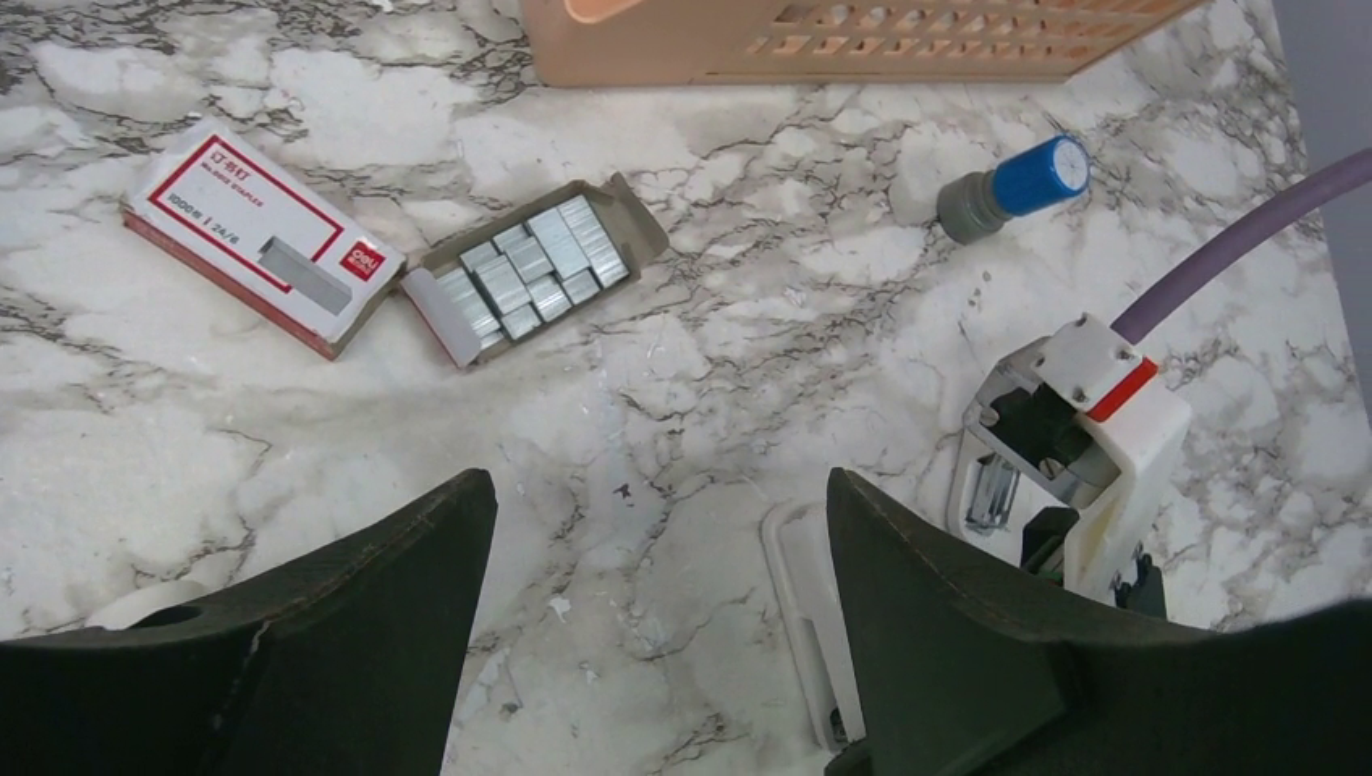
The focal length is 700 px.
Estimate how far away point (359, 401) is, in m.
0.228
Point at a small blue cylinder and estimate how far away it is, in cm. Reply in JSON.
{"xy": [1041, 178], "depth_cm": 29.9}
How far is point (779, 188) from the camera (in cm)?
31.0
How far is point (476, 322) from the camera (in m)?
0.238
